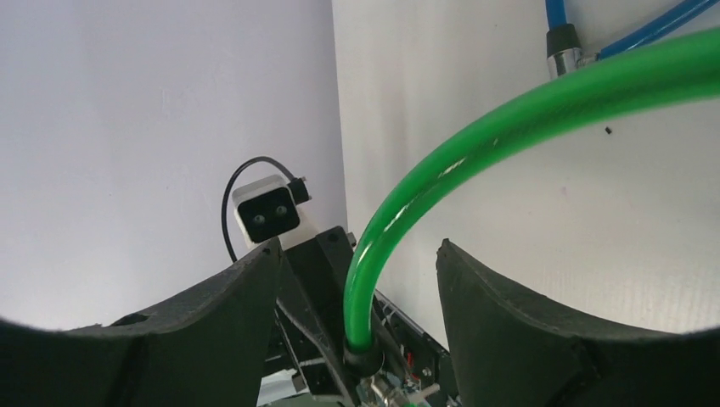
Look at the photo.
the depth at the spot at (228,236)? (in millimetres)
Maybe 782 mm.
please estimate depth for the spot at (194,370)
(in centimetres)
The depth is 7.0 cm.
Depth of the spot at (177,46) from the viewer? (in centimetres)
Looks like 67.6 cm.
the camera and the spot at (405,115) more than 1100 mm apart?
no
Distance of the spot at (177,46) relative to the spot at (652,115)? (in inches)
Best guess: 28.8 in.
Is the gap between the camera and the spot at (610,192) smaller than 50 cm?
yes
